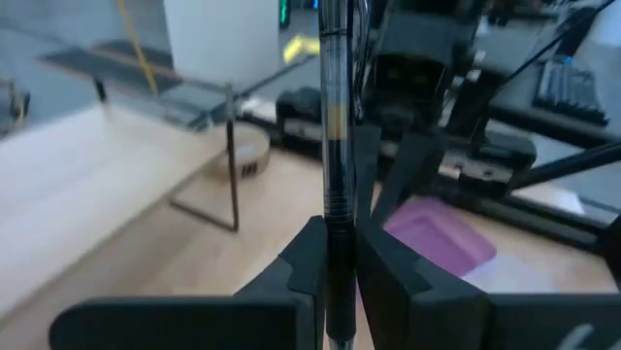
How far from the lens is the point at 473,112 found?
2.820 ft

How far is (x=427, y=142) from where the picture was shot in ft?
0.663

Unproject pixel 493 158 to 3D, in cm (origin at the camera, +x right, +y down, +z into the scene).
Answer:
(12.4, -1.3, 21.4)

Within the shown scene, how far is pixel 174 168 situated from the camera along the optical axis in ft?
1.042

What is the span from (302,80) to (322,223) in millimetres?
3230

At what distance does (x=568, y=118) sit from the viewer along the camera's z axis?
759 millimetres

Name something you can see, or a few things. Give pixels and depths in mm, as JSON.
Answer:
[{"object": "black pen", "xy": [334, 175], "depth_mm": 94}]

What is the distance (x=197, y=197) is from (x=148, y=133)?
6.18 inches

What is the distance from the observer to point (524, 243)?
488 millimetres

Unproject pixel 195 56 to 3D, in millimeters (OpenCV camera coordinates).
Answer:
(-158, -162, 421)

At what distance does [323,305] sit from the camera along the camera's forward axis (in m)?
0.082

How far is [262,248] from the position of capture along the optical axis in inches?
16.97

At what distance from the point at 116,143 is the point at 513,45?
1.191 m

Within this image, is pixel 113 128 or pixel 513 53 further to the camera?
pixel 513 53

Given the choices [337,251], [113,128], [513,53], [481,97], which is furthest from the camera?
[513,53]

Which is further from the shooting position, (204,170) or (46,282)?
(204,170)

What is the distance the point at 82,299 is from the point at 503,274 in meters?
0.524

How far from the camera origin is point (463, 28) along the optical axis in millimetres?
189
